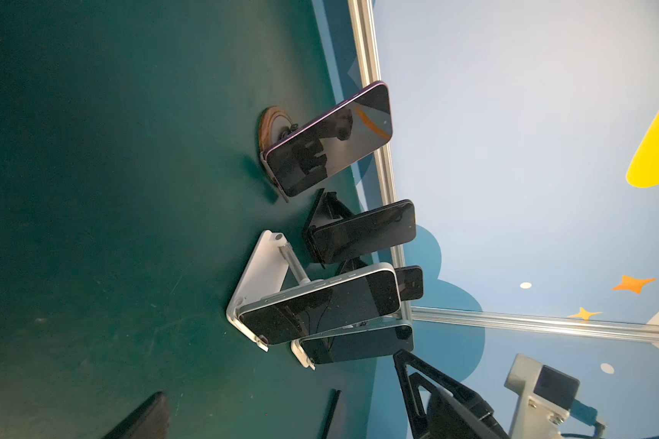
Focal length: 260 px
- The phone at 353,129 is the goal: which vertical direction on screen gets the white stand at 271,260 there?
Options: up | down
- up
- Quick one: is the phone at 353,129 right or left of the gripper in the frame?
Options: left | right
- right
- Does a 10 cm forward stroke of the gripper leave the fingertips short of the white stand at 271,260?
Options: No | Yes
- Yes
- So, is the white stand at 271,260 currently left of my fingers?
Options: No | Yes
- Yes
